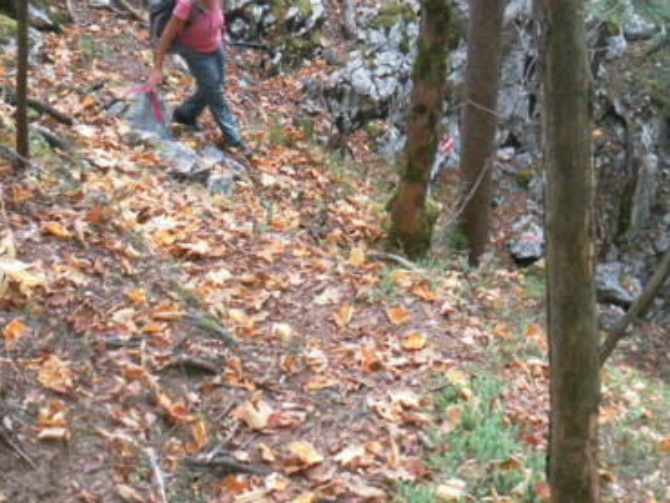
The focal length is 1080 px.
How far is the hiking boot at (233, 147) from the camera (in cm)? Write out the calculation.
Edges: (220, 140), (251, 154)
Real span ~ 28.3 cm
Span in the image = sqrt((251 - 220)**2 + (154 - 140)**2) = 34 px
Depth = focal length * real span / span in the image = 1080 * 28.3 / 34 = 898.9 cm
